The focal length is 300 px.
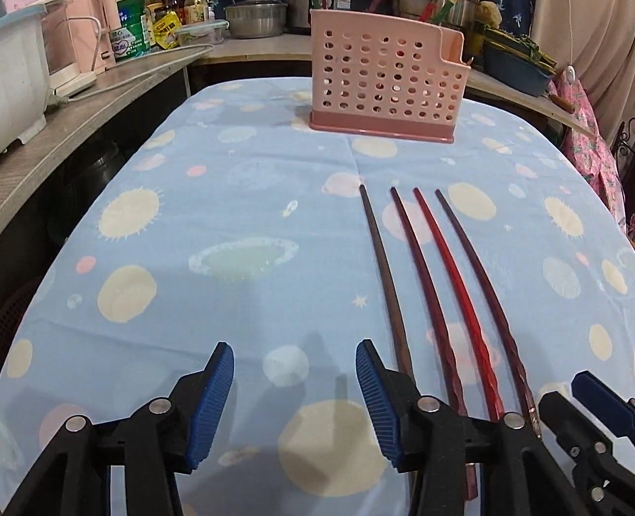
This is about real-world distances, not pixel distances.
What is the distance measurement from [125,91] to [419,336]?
1.444 ft

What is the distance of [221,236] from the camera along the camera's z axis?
21.3 cm

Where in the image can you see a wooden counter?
(22, 176)

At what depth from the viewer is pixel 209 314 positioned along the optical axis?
17.1 centimetres

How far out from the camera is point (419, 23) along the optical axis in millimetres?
229

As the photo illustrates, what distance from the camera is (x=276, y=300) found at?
181 mm

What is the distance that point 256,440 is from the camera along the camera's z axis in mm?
126

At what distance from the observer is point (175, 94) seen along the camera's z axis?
532 millimetres

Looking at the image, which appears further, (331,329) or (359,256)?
(359,256)

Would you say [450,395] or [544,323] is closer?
[450,395]

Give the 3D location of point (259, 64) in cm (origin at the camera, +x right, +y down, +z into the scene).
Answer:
(-11.7, -42.0, 54.7)

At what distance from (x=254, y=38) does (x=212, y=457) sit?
36.89 inches

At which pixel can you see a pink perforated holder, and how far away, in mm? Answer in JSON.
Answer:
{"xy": [386, 82], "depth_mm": 287}

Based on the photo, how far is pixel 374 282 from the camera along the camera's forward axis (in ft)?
0.63

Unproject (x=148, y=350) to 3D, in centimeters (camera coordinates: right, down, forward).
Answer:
(-9.9, 5.4, 15.2)

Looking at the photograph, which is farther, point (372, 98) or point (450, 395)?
point (372, 98)

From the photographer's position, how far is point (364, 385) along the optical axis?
0.11m

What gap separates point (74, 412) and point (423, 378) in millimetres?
206

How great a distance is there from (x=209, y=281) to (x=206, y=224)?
0.06 metres
